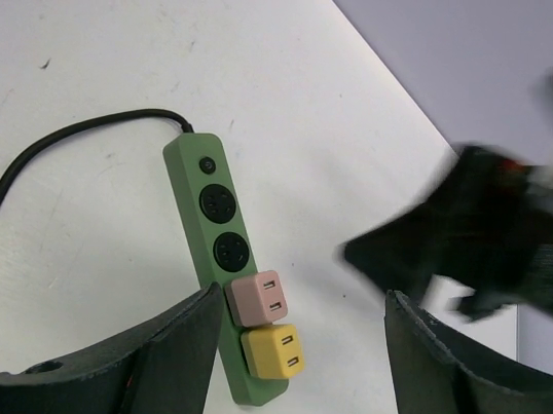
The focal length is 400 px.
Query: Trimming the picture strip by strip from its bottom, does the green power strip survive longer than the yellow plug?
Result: yes
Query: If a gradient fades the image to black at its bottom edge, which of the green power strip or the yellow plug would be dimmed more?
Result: the yellow plug
